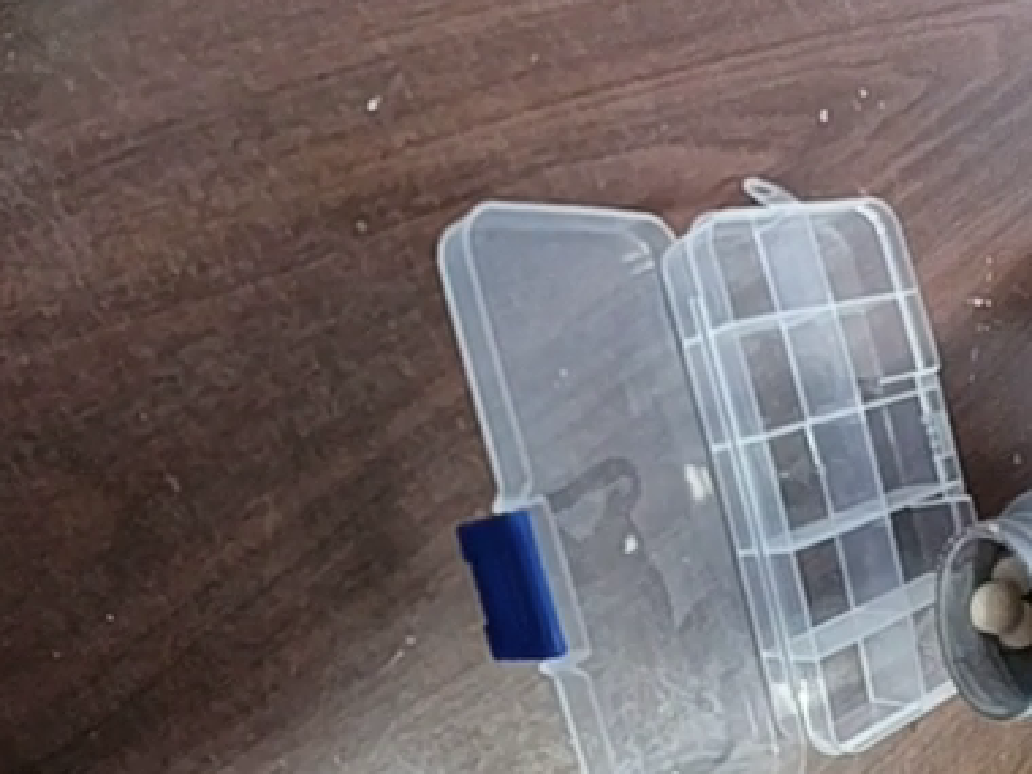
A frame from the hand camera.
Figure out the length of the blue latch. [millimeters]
24

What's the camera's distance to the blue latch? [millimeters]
148

